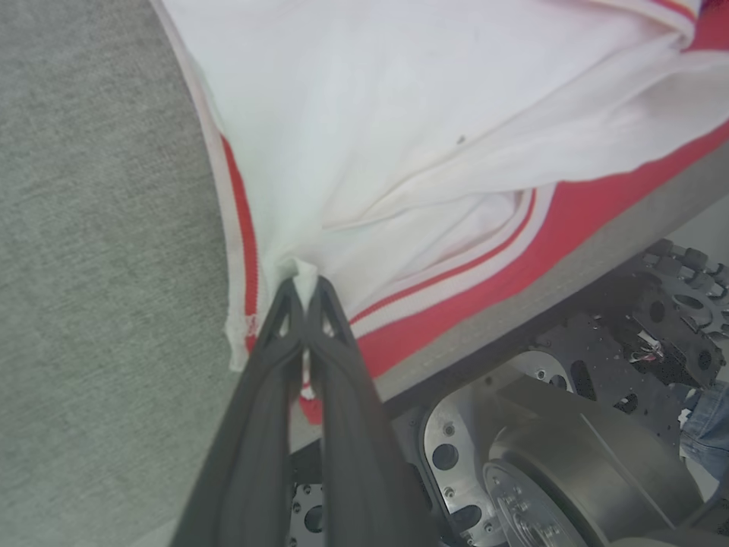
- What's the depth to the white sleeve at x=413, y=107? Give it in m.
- about 0.118 metres
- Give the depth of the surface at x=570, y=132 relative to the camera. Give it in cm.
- about 14.2 centimetres
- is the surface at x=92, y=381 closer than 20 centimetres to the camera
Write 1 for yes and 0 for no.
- 1
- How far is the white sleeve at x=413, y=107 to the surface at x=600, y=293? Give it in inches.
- about 17.8 inches
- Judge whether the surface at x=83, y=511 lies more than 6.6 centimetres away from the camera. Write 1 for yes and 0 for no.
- 1
